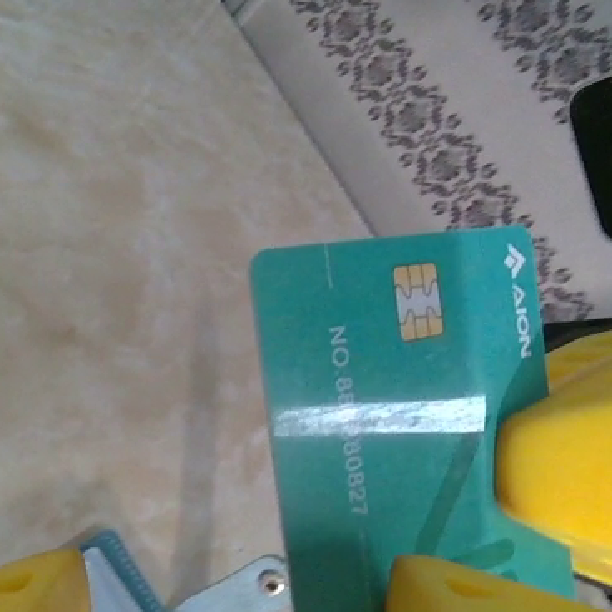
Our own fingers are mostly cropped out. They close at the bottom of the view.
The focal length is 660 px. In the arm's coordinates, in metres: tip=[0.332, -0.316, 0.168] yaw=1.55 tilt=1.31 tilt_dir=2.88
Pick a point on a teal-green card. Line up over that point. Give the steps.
Teal-green card: at (401, 343)
Going straight down, the gripper lands at: (239, 586)
Error right in the picture ~ 0.003 m
Error up in the picture ~ 0.027 m
Picture right, in the arm's axes = (cos(yaw), sin(yaw)) = (cos(1.55), sin(1.55)) = (0.021, 1.000)
Picture up, in the arm's axes = (-sin(yaw), cos(yaw)) = (-1.000, 0.021)
Move = error right * picture right + error up * picture up = 0.003 * (0.021, 1.000) + 0.027 * (-1.000, 0.021) = (-0.027, 0.004) m
Target = tip + move = (0.332, -0.316) + (-0.027, 0.004) = (0.305, -0.312) m
Distance to move = sqrt((-0.027)**2 + 0.004**2) = 0.027 m
Already lined up (within 0.02 m)? 0.027 >= 0.02, so no
